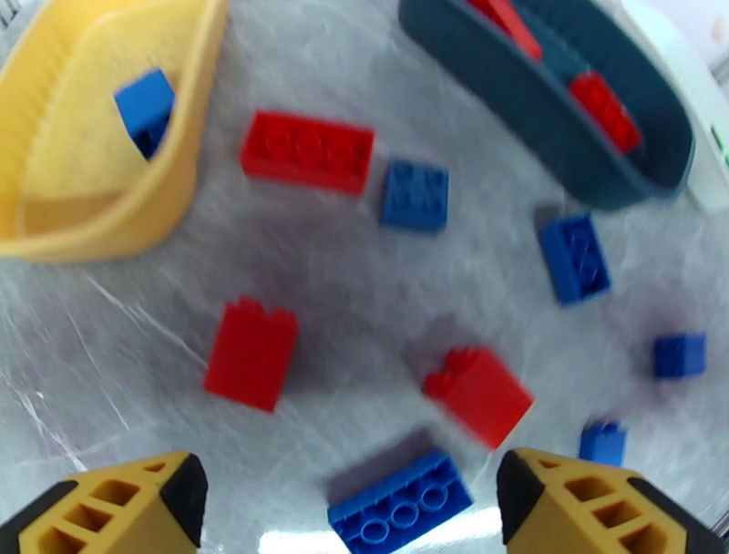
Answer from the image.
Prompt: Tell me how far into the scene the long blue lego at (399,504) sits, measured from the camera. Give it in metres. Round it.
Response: 0.15

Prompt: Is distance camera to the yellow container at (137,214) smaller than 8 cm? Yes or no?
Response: No.

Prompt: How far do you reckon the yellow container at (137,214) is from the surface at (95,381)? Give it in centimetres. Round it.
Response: 10

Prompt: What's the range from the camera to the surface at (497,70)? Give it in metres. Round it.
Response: 0.18

